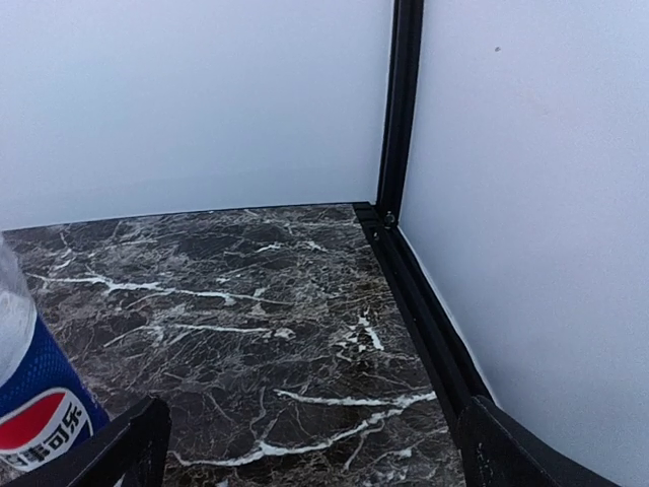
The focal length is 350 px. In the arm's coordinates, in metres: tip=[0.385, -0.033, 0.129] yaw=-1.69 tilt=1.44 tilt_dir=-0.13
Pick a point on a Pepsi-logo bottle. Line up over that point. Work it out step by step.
Pepsi-logo bottle: at (29, 402)
Where the gripper would land: below the picture
Error right in the picture ≈ -0.096 m
Error up in the picture ≈ -0.011 m, ignoring height (the point only appears above the landing spot because of the viewpoint)
Picture right, in the arm's axes = (cos(yaw), sin(yaw)) = (cos(-1.69), sin(-1.69)) = (-0.119, -0.993)
Picture up, in the arm's axes = (-sin(yaw), cos(yaw)) = (0.993, -0.119)
Move = error right × picture right + error up × picture up = -0.096 × (-0.119, -0.993) + (-0.011) × (0.993, -0.119) = (0.001, 0.097) m
New position = tip + move = (0.385, -0.033) + (0.001, 0.097) = (0.386, 0.064) m
Distance to move = √(0.001² + 0.097²) = 0.097 m
Lined up already (within 0.02 m)? 0.097 ≥ 0.02, so no
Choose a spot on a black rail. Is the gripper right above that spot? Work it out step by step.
Black rail: at (426, 315)
Where the gripper would land: below the picture
Error right in the picture ≈ 0.112 m
Error up in the picture ≈ 0.185 m
Picture right, in the arm's axes = (cos(yaw), sin(yaw)) = (cos(-1.69), sin(-1.69)) = (-0.119, -0.993)
Picture up, in the arm's axes = (-sin(yaw), cos(yaw)) = (0.993, -0.119)
Move = error right × picture right + error up × picture up = 0.112 × (-0.119, -0.993) + 0.185 × (0.993, -0.119) = (0.170, -0.133) m
New position = tip + move = (0.385, -0.033) + (0.170, -0.133) = (0.555, -0.166) m
Distance to move = √(0.170² + (-0.133)²) = 0.216 m
Lined up (within 0.02 m)? 0.216 ≥ 0.02, so no
